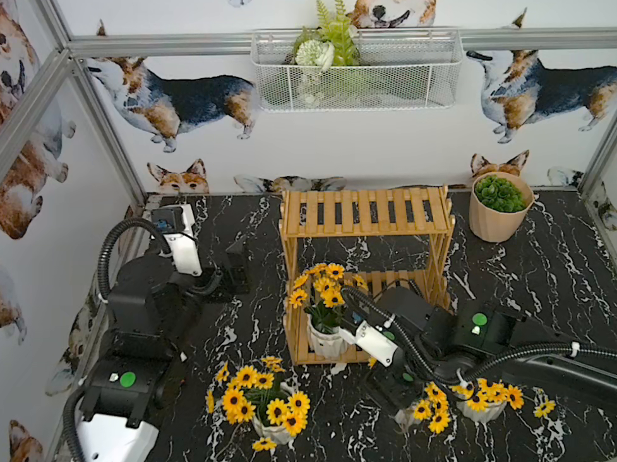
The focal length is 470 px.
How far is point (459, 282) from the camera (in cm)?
106.5
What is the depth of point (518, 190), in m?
1.109
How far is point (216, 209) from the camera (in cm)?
121.3
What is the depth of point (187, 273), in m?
0.601
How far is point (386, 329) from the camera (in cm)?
56.5
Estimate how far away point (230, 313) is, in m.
1.014
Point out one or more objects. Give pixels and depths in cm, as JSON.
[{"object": "green fern white flower", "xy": [331, 43], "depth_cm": 83.4}, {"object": "tan pot green plant", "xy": [499, 202], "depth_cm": 106.4}, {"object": "wooden slatted plant shelf", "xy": [406, 212], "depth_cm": 82.2}]
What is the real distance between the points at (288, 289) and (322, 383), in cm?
20.7
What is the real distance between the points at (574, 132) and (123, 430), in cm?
112.3
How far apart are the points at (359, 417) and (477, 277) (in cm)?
41.9
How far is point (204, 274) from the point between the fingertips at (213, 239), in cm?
10.6
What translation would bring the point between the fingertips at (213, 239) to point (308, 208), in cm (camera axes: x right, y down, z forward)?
13.1, -5.3, 12.8
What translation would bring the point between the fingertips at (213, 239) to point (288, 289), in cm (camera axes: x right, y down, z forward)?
9.2, 9.3, 16.1
